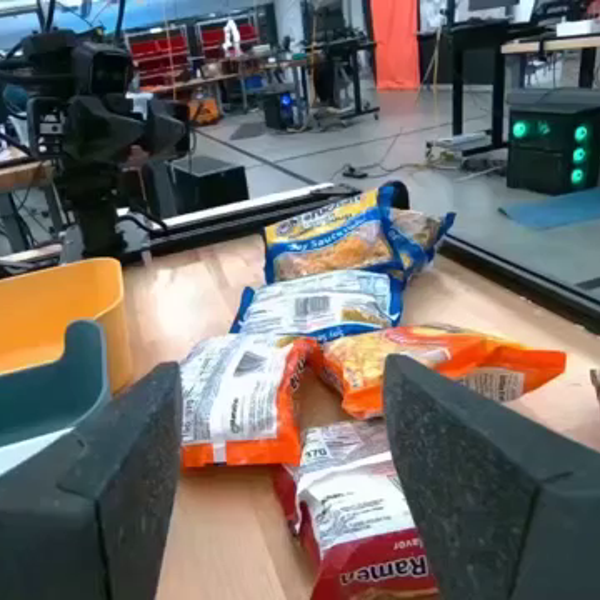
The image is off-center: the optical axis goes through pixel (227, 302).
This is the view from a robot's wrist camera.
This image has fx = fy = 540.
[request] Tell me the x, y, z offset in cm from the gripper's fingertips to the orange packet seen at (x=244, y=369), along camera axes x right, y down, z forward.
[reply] (0.2, 2.7, 25.6)
